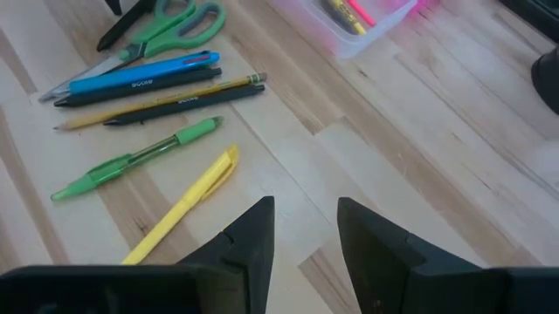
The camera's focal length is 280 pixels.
The camera sees the point at (x=89, y=197) at a depth of 0.215 m.
The distance from the camera to the point at (x=344, y=66) is 0.316 m.
The distance of the point at (x=432, y=56) from the point at (x=89, y=197) is about 0.393 m.
The depth of the point at (x=279, y=21) is 0.332 m.
Compared with the point at (x=265, y=153), the point at (x=432, y=56) is farther from the lens by 0.094 m.
The depth at the point at (x=440, y=207) is 0.259 m.
The actual distance between the point at (x=65, y=101) and the point at (x=440, y=207) is close to 0.344 m.
